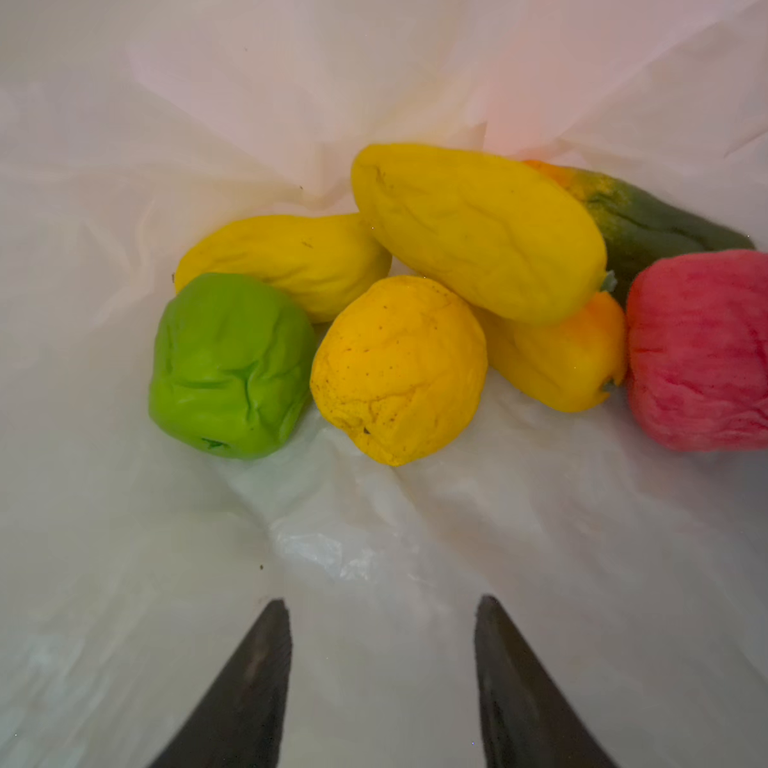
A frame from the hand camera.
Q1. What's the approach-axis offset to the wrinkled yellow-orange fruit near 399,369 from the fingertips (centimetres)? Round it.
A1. In the pointing direction, the distance still to close between the jaws and the wrinkled yellow-orange fruit near 399,369 is 8 centimetres.

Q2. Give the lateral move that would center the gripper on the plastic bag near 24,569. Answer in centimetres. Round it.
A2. To line the gripper up with the plastic bag near 24,569, it needs to move 17 centimetres left.

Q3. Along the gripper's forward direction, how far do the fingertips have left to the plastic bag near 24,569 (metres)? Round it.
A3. The remaining forward travel before the fingers are even with the plastic bag near 24,569 is 0.08 metres.

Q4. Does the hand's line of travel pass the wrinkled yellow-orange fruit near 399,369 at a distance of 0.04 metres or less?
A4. Yes

